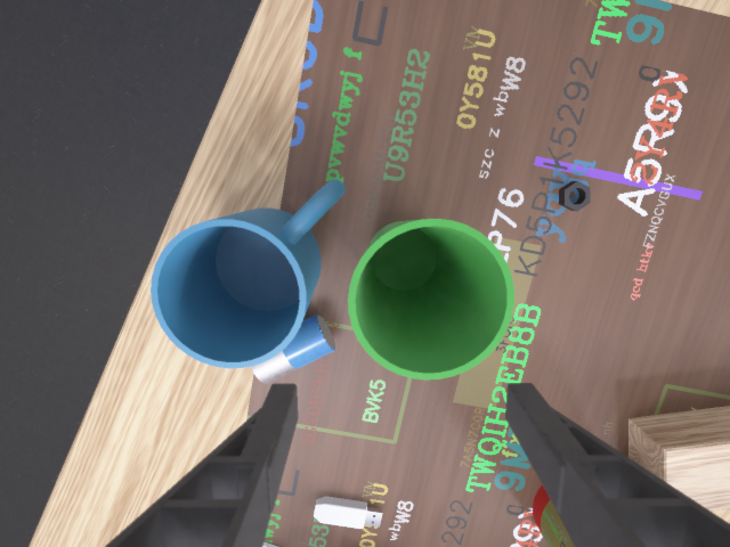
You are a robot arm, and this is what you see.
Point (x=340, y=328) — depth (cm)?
29.5 centimeters from the camera.
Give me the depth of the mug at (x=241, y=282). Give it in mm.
The mug at (x=241, y=282) sits about 283 millimeters away.
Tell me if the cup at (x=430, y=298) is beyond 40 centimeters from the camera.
No.
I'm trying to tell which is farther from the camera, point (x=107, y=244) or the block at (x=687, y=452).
Point (x=107, y=244).
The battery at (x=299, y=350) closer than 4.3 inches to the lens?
No.
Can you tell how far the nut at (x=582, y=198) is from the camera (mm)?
Depth: 275 millimeters.
